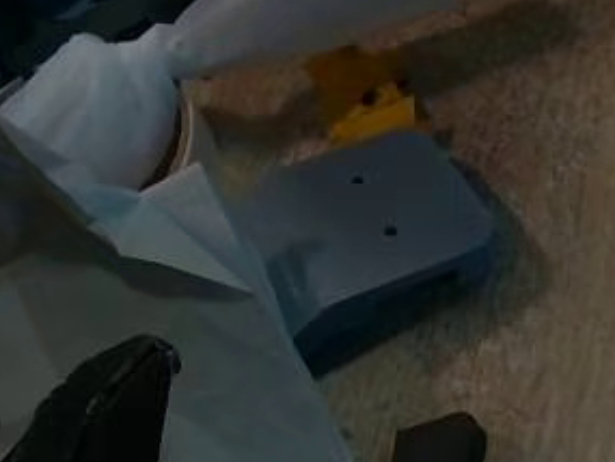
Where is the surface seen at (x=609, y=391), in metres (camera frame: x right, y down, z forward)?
(0.069, 0.036, 0.199)

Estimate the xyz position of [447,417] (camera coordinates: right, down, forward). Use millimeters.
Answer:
(32, 42, 197)

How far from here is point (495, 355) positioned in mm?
212

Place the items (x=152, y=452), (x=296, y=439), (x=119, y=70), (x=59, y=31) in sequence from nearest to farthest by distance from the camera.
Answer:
(x=152, y=452)
(x=296, y=439)
(x=119, y=70)
(x=59, y=31)

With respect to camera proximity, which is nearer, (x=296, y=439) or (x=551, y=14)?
(x=296, y=439)

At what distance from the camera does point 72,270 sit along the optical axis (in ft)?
0.707

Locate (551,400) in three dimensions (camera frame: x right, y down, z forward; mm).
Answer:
(56, 39, 202)

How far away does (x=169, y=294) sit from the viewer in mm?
209

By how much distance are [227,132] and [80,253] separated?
0.074m

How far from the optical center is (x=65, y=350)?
21.5 cm

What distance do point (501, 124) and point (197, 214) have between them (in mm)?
94

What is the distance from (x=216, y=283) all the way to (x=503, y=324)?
7.0 cm

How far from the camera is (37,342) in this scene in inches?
8.53

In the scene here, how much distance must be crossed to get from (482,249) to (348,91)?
0.243 feet

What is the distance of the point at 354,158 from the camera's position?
23.2 centimetres

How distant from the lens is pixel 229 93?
0.281 metres

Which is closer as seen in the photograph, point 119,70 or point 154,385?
point 154,385

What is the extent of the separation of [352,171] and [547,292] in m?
0.058

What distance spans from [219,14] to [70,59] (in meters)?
0.044

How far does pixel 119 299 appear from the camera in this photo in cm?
21.2

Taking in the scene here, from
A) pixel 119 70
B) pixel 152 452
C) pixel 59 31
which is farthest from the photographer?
pixel 59 31

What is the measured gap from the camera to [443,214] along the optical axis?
0.715 ft

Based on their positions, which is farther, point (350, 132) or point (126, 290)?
point (350, 132)
